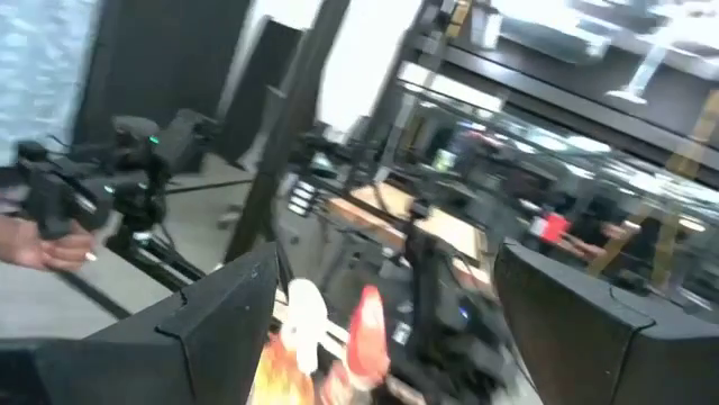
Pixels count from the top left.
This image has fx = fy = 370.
Operator: How far away does the spot at [507, 53] sit from the point where this was shot? A rough figure will do.
Robot: Approx. 3.2 m
Operator: depth from camera for the spot at [645, 65]
A rough figure will do.
Robot: Approx. 3.1 m
Operator: What's the camera's distance to the spot at [209, 84]? A rough figure will do.
Robot: Approx. 3.1 m
Operator: Checking: how far is the spot at [686, 66] from my camera right now? A rough figure will do.
Robot: Approx. 3.1 m
Operator: Where along the depth axis is the spot at [649, 231], counting from the camera? A rough figure will do.
Robot: Approx. 3.4 m
Operator: Please tell me the depth of the spot at [575, 227] as seen from the camera. A rough figure will do.
Robot: Approx. 3.4 m
